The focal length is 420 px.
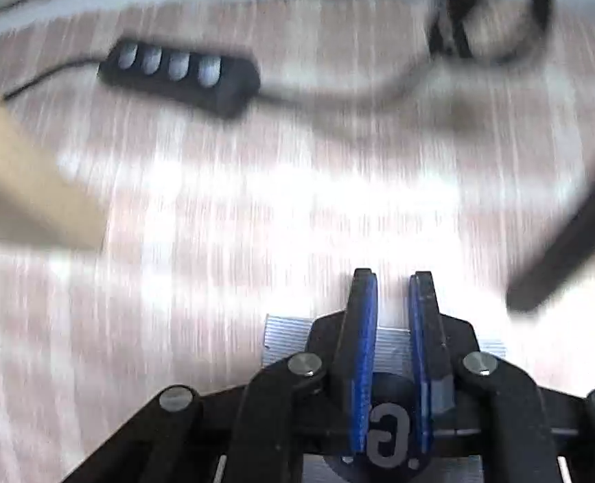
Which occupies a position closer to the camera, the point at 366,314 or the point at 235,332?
the point at 366,314

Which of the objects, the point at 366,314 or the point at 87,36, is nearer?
the point at 366,314

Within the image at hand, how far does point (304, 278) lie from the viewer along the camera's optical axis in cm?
17.1

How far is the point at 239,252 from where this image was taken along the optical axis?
0.178 m

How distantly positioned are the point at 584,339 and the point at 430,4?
17.5 cm

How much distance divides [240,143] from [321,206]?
4.7 cm

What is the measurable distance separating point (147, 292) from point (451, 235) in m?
0.134

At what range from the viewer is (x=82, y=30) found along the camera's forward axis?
21.2 cm

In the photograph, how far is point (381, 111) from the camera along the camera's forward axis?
17.3 cm

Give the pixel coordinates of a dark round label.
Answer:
(385, 443)

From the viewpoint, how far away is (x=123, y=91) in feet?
0.655

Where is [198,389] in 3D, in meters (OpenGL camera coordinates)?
(-0.045, -0.065, -0.174)

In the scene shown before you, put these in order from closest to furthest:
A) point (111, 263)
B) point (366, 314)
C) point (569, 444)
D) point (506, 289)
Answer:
point (569, 444) < point (366, 314) < point (506, 289) < point (111, 263)

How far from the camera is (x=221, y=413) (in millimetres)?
79

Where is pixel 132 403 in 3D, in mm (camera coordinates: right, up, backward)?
(-81, -77, -179)

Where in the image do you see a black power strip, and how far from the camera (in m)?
[179,76], 0.176 m

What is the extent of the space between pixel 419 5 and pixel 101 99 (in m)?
0.174

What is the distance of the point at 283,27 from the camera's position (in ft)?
0.617

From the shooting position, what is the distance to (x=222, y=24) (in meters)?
0.195
